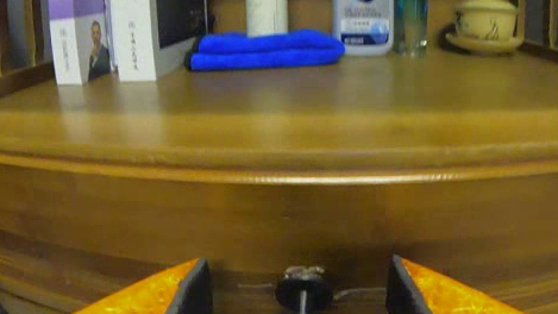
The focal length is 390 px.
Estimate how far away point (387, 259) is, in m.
0.154
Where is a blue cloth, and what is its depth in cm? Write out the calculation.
Location: (302, 46)
Opposite edges: (191, 53), (343, 46)
Apparent size = √((343 − 191)² + (53 − 46)²) = 152 px
Real size ≈ 13.2 cm
Distance = focal length × real size ÷ apparent size = 390 × 13.2 ÷ 152 = 33.9 cm
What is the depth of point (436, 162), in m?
0.154
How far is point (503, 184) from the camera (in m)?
0.145
